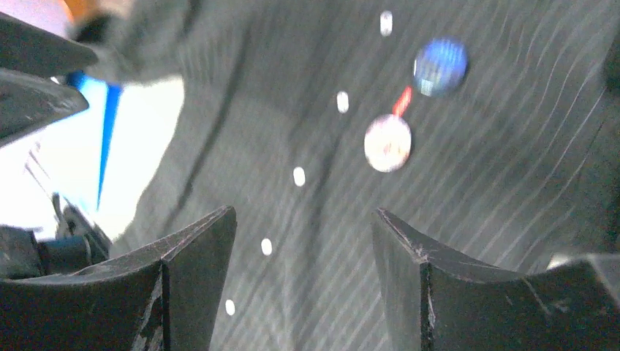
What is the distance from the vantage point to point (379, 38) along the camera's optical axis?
0.301 meters

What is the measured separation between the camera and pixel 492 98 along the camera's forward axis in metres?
0.254

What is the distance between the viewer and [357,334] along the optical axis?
0.960ft

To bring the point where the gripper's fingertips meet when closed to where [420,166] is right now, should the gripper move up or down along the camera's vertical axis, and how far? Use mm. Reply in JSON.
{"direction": "up", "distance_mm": 25}

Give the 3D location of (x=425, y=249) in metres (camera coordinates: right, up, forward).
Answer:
(0.032, -0.022, 0.091)

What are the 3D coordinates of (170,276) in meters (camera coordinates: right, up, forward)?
(-0.038, -0.027, 0.083)

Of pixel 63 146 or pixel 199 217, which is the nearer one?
pixel 199 217

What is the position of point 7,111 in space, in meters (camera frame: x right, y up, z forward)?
(-0.173, 0.035, 0.177)

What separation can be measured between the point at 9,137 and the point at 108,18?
367 mm

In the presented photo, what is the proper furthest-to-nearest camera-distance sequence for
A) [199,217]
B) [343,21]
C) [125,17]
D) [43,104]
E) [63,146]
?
[63,146]
[125,17]
[199,217]
[343,21]
[43,104]

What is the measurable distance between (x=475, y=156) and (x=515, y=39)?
98 mm

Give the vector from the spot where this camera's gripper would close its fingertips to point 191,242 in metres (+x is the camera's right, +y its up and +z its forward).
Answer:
(-0.033, -0.003, -0.051)

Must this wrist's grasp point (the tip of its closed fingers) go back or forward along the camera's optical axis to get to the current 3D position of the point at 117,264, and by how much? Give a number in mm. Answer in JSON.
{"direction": "back", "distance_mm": 69}

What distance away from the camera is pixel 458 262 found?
0.267 ft

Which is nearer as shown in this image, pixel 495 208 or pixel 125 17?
pixel 495 208

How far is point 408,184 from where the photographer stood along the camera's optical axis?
0.277m

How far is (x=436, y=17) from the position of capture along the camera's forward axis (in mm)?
278

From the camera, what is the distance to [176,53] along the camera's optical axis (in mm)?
439

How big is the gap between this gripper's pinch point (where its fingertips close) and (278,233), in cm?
19.8

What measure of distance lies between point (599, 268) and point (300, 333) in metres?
0.326

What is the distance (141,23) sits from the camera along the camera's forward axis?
1.376 feet

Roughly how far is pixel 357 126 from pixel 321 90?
56 millimetres

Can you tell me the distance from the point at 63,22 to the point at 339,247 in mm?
607

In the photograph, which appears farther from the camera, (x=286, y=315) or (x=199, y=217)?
(x=199, y=217)

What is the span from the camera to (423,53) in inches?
10.95

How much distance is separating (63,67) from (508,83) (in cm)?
35.6

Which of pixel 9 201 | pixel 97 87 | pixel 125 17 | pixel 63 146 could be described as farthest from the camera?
pixel 9 201
